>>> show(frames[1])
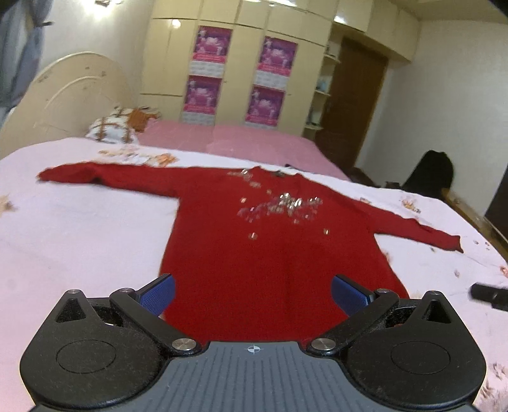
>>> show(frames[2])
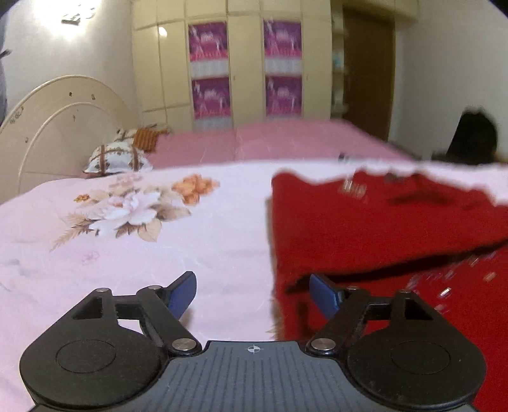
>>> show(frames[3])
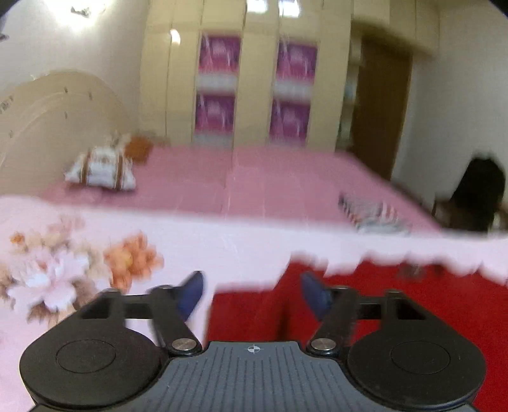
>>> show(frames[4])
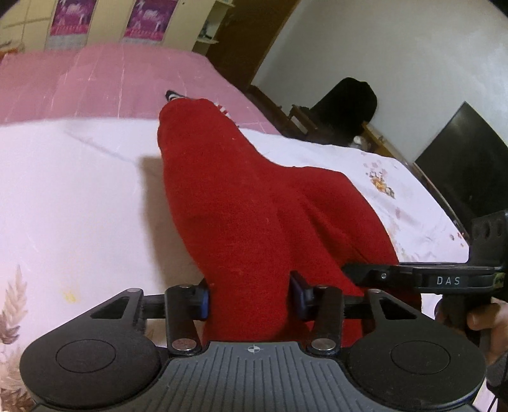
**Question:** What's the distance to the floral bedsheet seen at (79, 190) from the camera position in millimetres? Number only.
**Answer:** 179

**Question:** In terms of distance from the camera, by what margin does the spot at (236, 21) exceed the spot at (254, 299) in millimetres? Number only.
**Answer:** 1923

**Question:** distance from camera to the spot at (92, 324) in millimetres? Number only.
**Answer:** 62

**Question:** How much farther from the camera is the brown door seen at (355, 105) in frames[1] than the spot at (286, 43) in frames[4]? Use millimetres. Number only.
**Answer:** 659

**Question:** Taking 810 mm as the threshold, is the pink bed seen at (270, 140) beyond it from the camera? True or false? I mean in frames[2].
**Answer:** true

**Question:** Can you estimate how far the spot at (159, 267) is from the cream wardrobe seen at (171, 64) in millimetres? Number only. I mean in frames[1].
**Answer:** 2762

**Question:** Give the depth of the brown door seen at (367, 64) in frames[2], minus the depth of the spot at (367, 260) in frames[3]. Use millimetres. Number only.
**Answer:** 2211

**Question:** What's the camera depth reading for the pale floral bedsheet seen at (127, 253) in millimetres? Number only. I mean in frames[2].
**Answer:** 228

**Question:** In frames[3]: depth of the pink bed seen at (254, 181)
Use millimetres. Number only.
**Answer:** 1069

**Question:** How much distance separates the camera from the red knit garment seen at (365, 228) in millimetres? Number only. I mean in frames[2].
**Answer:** 222

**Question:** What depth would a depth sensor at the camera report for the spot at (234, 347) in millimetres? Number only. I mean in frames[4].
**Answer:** 62

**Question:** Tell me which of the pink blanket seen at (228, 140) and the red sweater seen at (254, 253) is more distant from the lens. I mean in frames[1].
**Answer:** pink blanket

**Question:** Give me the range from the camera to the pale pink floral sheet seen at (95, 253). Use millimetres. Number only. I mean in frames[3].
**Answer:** 224

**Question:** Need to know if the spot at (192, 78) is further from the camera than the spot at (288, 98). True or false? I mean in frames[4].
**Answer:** false

